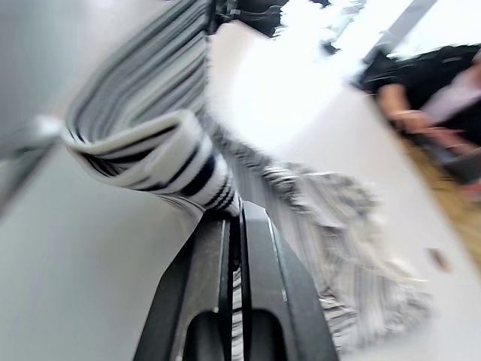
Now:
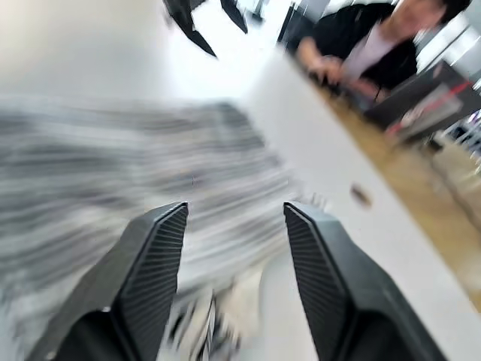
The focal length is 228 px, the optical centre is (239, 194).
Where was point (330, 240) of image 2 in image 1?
on the gripper
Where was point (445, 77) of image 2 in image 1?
out of view
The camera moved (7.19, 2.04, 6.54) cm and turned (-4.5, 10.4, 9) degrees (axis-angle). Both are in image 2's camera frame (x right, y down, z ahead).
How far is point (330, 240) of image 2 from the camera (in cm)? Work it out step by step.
Same point in image 1: it moves with the camera, so can't triangulate
Depth ≈ 6.5 cm
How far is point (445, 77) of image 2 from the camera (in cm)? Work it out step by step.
Same point in image 1: out of view, so can't triangulate
Depth ≈ 59.2 cm
